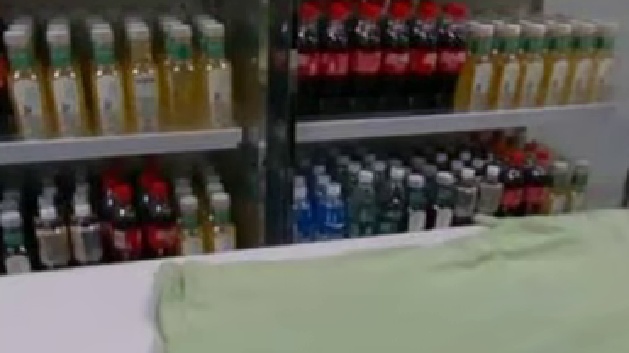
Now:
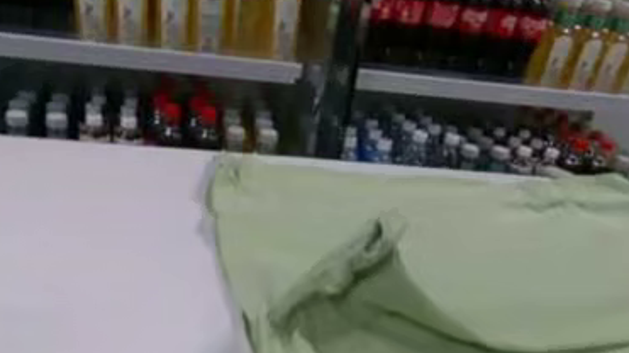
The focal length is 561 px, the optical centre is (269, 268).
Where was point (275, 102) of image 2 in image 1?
[223, 164]
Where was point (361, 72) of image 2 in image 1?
[299, 126]
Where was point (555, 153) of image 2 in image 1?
[496, 171]
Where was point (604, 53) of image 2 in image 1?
[523, 72]
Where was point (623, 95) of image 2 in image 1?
[547, 107]
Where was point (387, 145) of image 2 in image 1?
[336, 189]
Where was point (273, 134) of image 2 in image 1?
[225, 198]
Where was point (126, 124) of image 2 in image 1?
[80, 212]
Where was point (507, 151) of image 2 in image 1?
[451, 176]
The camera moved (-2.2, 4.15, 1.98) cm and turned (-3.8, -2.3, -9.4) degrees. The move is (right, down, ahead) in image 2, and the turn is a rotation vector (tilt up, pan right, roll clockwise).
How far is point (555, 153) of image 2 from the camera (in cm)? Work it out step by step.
In image 1: (496, 171)
Lens distortion: small
Corrected for the turn = (496, 171) rotated by (3.8, 2.3, 9.4) degrees = (542, 172)
Parallax in y = 172 - 153 = 19 px
Pixels from centre = 172 - 268 = -96 px
Depth = (focal length · move down - pixels from centre · move ahead) / parallax = (561 · 4.15 - (-96) · 1.98) / 19 = (2328.15 - (-190.08)) / 19 = 2518.23 / 19 = 132.5 cm
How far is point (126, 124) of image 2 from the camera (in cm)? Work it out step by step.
In image 1: (80, 212)
Lens distortion: small
Corrected for the turn = (80, 212) rotated by (3.8, 2.3, 9.4) degrees = (117, 147)
Parallax in y = 147 - 124 = 23 px
Pixels from centre = 147 - 268 = -121 px
Depth = (focal length · move down - pixels from centre · move ahead) / parallax = (561 · 4.15 - (-121) · 1.98) / 23 = (2328.15 - (-239.58)) / 23 = 2567.73 / 23 = 111.6 cm
